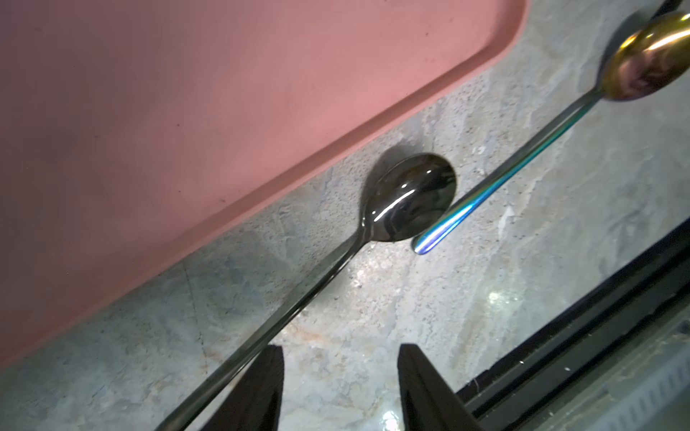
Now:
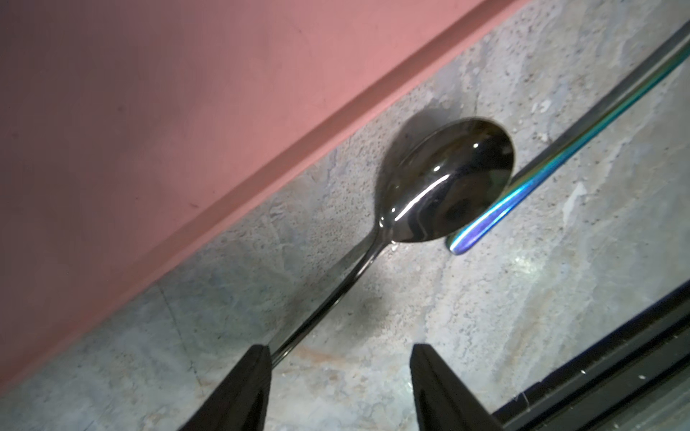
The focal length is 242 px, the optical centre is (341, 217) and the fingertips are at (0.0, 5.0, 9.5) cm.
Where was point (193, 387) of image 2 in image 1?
[199, 357]
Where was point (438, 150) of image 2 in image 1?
[403, 172]
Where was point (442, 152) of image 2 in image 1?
[406, 175]
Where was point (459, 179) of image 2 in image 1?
[418, 194]
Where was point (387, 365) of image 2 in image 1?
[363, 347]
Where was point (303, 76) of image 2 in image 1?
[312, 115]
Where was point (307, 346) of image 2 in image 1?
[299, 325]
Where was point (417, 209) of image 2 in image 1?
[390, 216]
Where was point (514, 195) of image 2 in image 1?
[462, 212]
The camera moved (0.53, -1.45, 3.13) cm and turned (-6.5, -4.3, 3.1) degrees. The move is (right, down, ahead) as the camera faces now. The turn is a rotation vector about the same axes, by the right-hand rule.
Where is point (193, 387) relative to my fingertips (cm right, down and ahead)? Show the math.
In image 1: (199, 357)
Lens distortion: small
Corrected for the turn = (199, 357) rotated by (6.5, 4.3, -3.1) degrees = (236, 324)
Parallax in y = 324 − 387 = -63 px
Pixels from centre = 324 − 217 = 107 px
Depth = (focal length × move down − pixels from centre × move ahead) / parallax = (242 × (-1.45) − 107 × 3.13) / (-63) = (-350.9 − 334.91) / (-63) = -685.81 / (-63) = 10.9 cm
Right of the camera ≈ -6.7 cm
Down from the camera ≈ 7.2 cm
From the fingertips = (right, down, depth) − fingertips = (-6.7, 7.2, 10.9) − (0.0, 5.0, 9.5) = (-6.7, 2.2, 1.4) cm
Would the fingertips close on that exact spot? no
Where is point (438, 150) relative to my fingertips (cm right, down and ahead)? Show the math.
In image 1: (403, 172)
Lens distortion: small, but non-square pixels can throw off triangulation
Estimated depth ≈ 8.6 cm
Right of the camera ≈ 3.4 cm
Down from the camera ≈ -2.2 cm
From the fingertips = (right, down, depth) − fingertips = (3.4, -2.2, 8.6) − (0.0, 5.0, 9.5) = (3.4, -7.2, -0.9) cm
Would the fingertips close on that exact spot? no
